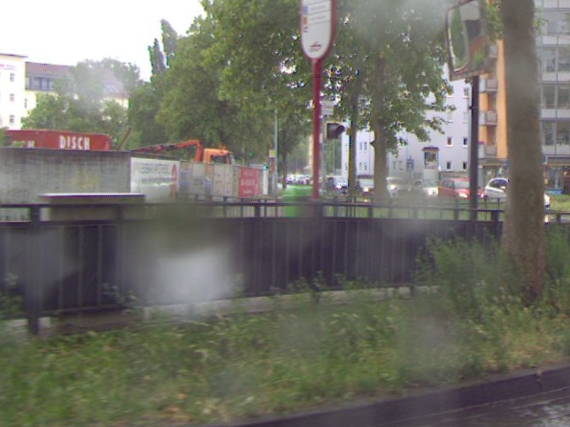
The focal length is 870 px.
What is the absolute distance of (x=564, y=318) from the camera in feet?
24.3

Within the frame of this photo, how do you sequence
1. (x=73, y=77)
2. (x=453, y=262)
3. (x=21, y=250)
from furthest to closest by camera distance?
(x=73, y=77)
(x=453, y=262)
(x=21, y=250)

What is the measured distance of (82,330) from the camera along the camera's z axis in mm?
7115

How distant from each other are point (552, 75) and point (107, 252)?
63887mm

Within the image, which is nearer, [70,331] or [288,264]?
[70,331]

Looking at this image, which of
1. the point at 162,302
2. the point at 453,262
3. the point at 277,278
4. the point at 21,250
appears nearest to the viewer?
the point at 162,302

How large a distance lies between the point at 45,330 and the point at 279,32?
79.8ft

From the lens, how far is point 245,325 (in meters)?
6.99

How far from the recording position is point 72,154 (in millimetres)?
19889

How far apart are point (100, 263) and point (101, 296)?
0.27m

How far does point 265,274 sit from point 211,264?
0.59 metres

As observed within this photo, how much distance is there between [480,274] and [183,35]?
54739mm

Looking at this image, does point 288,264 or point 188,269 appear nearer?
point 188,269

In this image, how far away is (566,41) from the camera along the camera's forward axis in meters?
54.6

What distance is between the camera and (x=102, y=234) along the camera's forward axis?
24.1ft

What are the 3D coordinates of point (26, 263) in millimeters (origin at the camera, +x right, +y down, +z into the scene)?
(-1985, 365, 7037)

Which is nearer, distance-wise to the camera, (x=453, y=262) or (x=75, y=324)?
(x=75, y=324)

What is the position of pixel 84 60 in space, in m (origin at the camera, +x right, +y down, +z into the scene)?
(-14.16, -10.58, 63.83)

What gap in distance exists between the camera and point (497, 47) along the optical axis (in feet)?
27.2

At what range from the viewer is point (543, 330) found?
23.6ft

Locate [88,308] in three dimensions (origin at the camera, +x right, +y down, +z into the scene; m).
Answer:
(-1.60, 0.75, 7.44)

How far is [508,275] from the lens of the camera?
8033mm

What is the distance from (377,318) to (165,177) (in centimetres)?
1903
